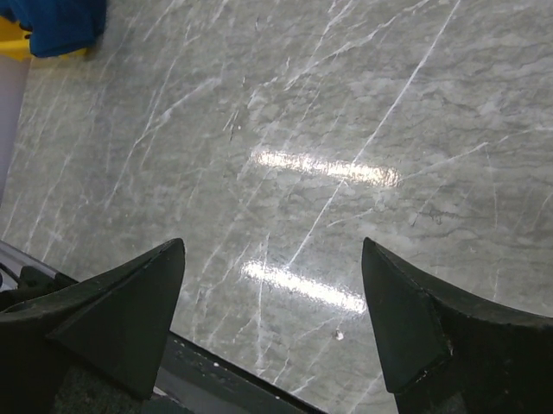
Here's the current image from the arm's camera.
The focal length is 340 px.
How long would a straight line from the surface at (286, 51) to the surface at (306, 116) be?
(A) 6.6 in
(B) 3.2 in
B
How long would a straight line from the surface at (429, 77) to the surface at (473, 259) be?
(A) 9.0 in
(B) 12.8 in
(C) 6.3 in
C
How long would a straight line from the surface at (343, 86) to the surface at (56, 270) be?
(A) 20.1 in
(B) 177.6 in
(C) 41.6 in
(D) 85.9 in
A
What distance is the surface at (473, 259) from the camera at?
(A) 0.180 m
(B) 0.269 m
B
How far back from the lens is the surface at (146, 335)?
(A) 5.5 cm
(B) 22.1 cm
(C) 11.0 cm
C
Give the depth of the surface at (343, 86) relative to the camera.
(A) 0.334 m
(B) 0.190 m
A
